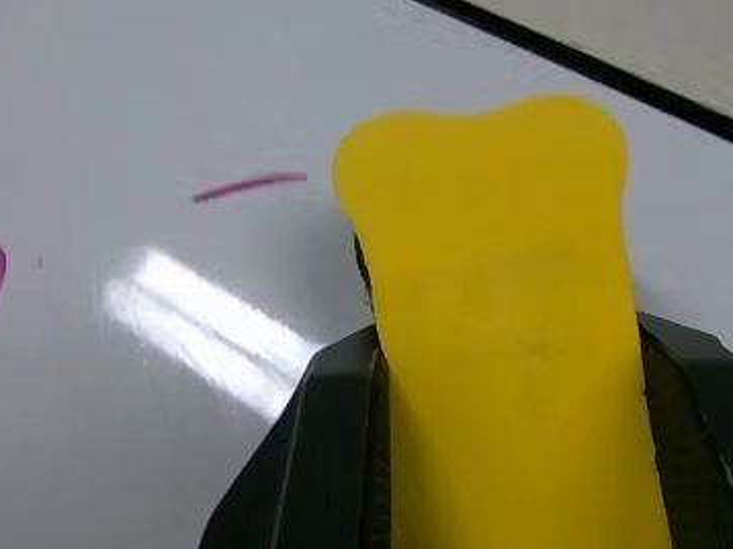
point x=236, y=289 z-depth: 5.9 inches
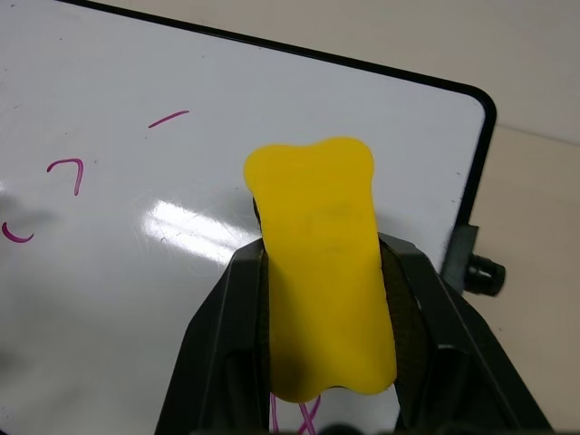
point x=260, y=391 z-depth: 2.6 inches
